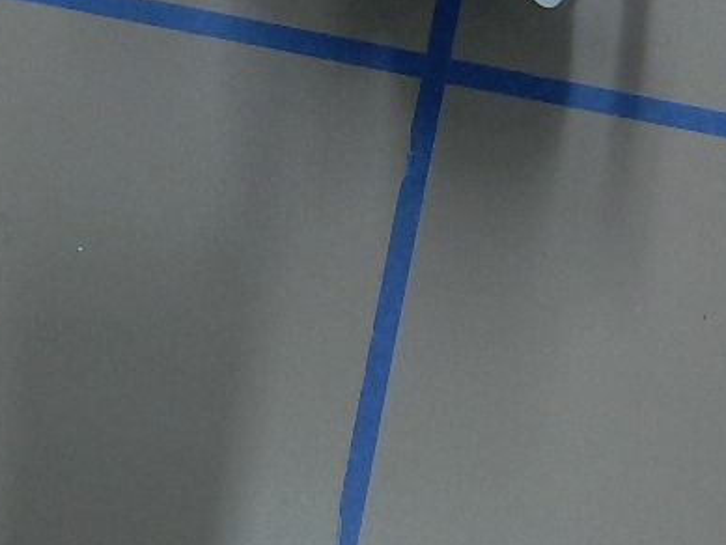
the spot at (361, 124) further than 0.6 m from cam No.
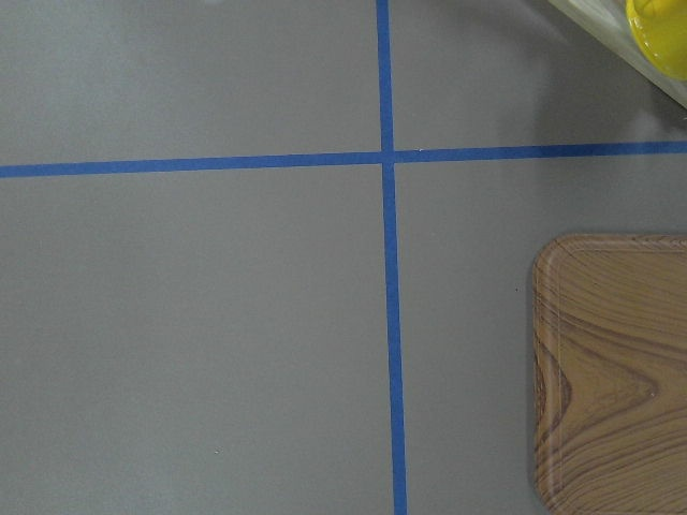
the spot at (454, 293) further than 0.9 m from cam No.
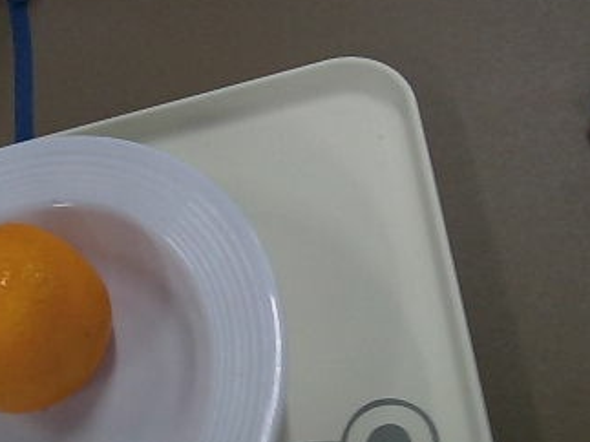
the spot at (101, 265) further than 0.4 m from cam No.
